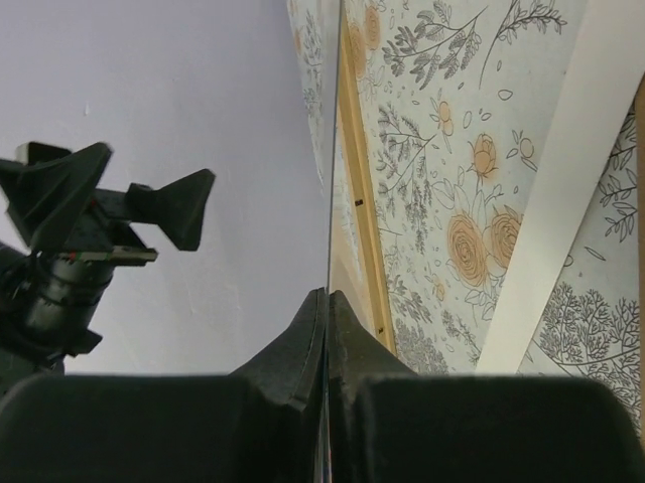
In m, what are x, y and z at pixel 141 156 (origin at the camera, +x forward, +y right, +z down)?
(0.587, -0.242, -0.114)

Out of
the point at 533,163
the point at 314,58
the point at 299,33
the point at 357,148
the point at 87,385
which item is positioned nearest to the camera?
the point at 87,385

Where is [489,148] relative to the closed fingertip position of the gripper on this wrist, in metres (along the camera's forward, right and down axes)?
(0.037, 0.070, -0.060)

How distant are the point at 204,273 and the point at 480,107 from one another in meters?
0.521

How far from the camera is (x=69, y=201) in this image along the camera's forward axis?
0.290 meters

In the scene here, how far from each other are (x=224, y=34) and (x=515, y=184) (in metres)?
0.518

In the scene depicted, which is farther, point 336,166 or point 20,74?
point 20,74

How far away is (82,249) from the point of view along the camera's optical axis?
0.318m

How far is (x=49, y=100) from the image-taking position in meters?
0.551

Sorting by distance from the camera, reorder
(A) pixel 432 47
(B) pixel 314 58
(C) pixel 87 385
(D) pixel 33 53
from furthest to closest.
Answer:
(D) pixel 33 53, (B) pixel 314 58, (A) pixel 432 47, (C) pixel 87 385

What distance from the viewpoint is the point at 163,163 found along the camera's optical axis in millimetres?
595

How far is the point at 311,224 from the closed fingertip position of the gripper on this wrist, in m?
0.508

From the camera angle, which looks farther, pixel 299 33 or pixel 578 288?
pixel 299 33

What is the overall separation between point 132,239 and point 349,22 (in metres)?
0.254

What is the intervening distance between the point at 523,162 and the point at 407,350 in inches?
9.27

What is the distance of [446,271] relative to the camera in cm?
25.5

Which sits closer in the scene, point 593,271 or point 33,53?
point 593,271

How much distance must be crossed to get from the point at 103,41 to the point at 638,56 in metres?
0.602

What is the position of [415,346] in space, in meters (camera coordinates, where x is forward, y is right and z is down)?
(0.343, 0.074, 0.083)

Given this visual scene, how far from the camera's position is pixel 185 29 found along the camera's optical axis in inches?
22.33

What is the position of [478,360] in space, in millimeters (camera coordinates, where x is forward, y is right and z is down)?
(242, 87, 67)

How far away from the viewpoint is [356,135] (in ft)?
1.169

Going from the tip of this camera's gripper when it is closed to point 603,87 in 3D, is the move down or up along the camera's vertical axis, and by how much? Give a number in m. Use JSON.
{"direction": "up", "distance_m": 0.064}

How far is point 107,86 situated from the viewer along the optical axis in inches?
22.10

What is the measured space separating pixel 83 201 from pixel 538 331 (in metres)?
0.284

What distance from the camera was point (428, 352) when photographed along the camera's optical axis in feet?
1.044

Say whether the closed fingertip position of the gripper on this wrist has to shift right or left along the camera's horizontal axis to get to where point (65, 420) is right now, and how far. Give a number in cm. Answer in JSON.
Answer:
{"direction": "left", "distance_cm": 2.0}
